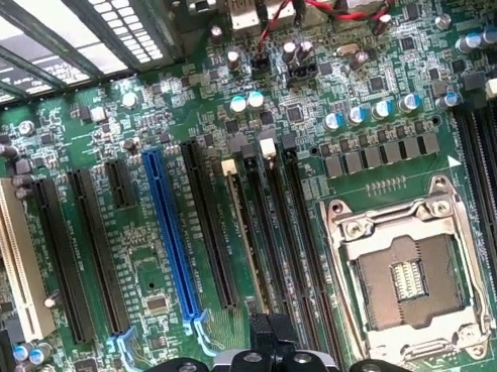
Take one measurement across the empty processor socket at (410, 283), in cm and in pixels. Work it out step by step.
Physical size: about 8.3 cm
Endpoints: (394, 205), (426, 356)
Size in pixels = sqrt((426 - 394)^2 + (356 - 205)^2) = 154 px
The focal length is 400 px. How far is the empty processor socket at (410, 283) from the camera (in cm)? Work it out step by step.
Distance from the camera = focal length * physical size / size in pixels = 400 * 8.3 / 154 = 21.6 cm
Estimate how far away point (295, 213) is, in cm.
21.1
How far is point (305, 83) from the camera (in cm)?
21.2
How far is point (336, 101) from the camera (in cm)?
21.2
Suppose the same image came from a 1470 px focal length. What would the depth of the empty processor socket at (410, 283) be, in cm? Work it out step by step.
Distance from the camera = focal length * physical size / size in pixels = 1470 * 8.3 / 154 = 79.2 cm
